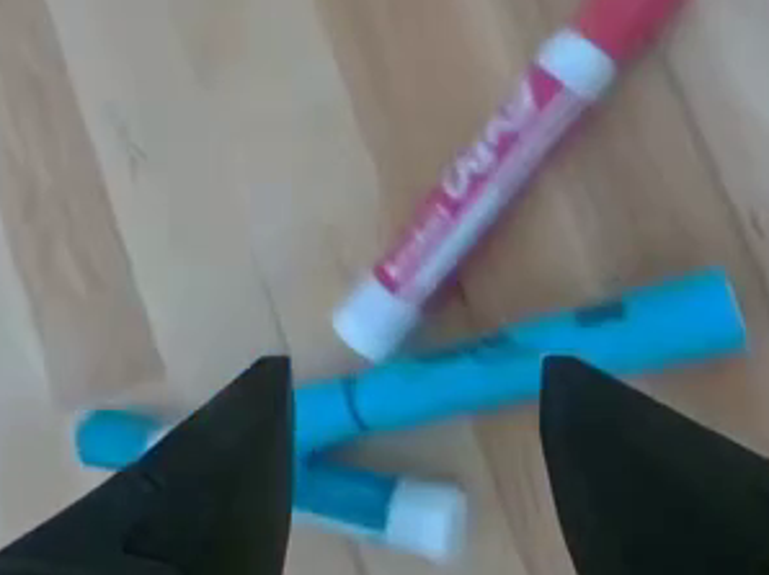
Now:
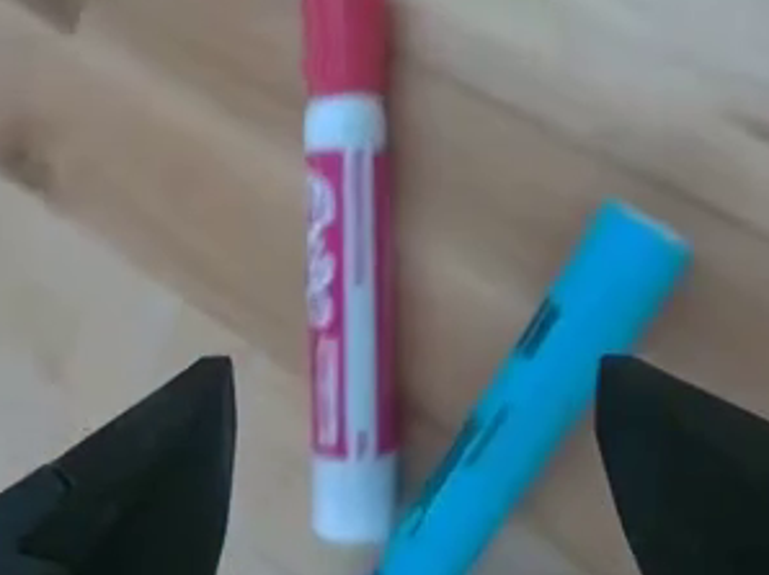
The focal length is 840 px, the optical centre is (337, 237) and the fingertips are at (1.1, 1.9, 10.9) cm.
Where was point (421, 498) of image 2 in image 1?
[423, 358]
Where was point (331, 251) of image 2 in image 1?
[497, 150]
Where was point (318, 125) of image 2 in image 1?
[561, 54]
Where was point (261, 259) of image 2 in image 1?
[432, 100]
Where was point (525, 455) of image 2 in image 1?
[513, 387]
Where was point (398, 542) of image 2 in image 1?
[385, 372]
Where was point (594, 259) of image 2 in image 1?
[674, 298]
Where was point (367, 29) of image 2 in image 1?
[652, 11]
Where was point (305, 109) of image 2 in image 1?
[558, 30]
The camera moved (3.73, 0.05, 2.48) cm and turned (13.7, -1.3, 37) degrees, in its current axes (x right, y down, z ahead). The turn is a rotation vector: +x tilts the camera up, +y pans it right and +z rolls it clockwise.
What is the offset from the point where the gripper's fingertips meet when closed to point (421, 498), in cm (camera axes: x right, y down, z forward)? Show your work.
In image 1: (423, 358)
Lens distortion: small
With the camera's turn undone = (423, 358) rotated by (-13.7, 1.3, -37) degrees = (570, 471)
Shift in x = 570 − 421 = 149 px
Pixels from centre = 570 − 337 = 233 px
Depth = (focal length × move right − pixels from centre × move ahead) ÷ shift = (840 × 3.73 − 233 × 2.48) ÷ 149 = (3133.2 − 577.84) ÷ 149 = 2555.36 ÷ 149 = 17.2 cm
Right of the camera = (x − centre x) × depth ÷ focal length = (421 − 337) × 17.2 ÷ 840 = 1.7 cm
Down from the camera = (y − centre y) × depth ÷ focal length = (498 − 237) × 17.2 ÷ 840 = 5.3 cm
From the fingertips = (right, down, depth) − fingertips = (1.7, 5.3, 17.2) − (1.1, 1.9, 10.9) = (0.6, 3.4, 6.3) cm
Between the fingers? no
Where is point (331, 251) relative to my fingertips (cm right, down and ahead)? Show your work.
In image 1: (497, 150)
Lens distortion: small
With the camera's turn undone = (497, 150) rotated by (-13.7, 1.3, -37) degrees = (492, 253)
Shift in x = 492 − 331 = 161 px
Pixels from centre = 492 − 337 = 155 px
Depth = (focal length × move right − pixels from centre × move ahead) ÷ shift = (840 × 3.73 − 155 × 2.48) ÷ 161 = (3133.2 − 384.4) ÷ 161 = 2748.8 ÷ 161 = 17.1 cm
Right of the camera = (x − centre x) × depth ÷ focal length = (331 − 337) × 17.1 ÷ 840 = -0.1 cm
Down from the camera = (y − centre y) × depth ÷ focal length = (251 − 237) × 17.1 ÷ 840 = 0.3 cm
From the fingertips = (right, down, depth) − fingertips = (-0.1, 0.3, 17.1) − (1.1, 1.9, 10.9) = (-1.2, -1.6, 6.2) cm
Between the fingers? no
